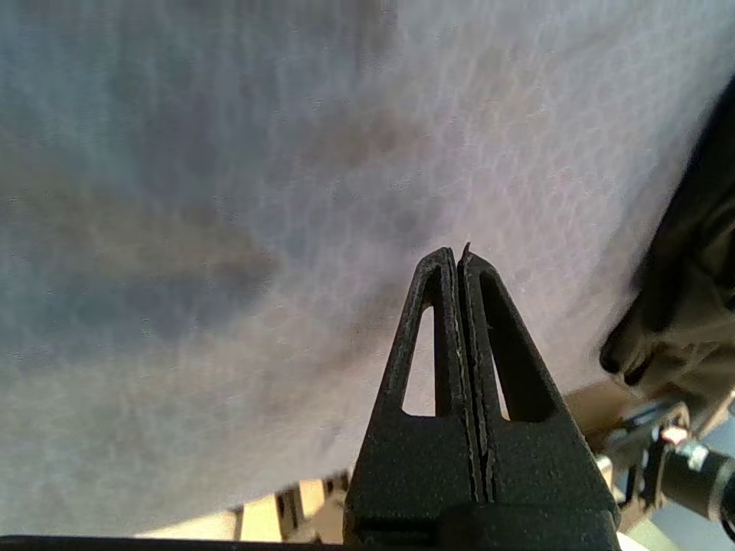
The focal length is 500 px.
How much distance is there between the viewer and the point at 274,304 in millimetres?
113

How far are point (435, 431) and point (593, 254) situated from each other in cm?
14.1

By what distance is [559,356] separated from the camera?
0.763ft

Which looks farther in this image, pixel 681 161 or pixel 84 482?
pixel 681 161

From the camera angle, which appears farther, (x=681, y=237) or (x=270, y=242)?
(x=681, y=237)

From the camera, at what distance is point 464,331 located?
0.331 ft

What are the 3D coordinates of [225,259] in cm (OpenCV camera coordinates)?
(-2.8, -0.3, 10.1)

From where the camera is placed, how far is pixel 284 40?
8.4 centimetres

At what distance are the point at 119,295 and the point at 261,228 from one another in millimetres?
29

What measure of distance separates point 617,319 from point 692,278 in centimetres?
4.2

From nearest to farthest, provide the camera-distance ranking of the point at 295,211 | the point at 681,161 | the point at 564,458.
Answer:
the point at 564,458, the point at 295,211, the point at 681,161

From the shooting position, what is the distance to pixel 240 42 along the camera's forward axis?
0.081 metres

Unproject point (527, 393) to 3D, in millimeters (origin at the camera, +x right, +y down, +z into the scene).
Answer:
(30, 22, 91)

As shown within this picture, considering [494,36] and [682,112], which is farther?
[682,112]

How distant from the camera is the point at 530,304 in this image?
18.4 centimetres

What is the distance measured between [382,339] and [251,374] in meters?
0.039

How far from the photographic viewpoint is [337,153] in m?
0.101

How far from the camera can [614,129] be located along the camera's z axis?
153 millimetres

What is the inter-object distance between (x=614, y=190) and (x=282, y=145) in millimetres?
133

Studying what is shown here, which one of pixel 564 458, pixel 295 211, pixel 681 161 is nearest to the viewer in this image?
pixel 564 458

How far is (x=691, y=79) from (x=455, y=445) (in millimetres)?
162

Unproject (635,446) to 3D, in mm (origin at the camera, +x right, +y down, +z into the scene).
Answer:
(305, 196, 538)

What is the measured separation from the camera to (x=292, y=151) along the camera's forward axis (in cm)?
9.6
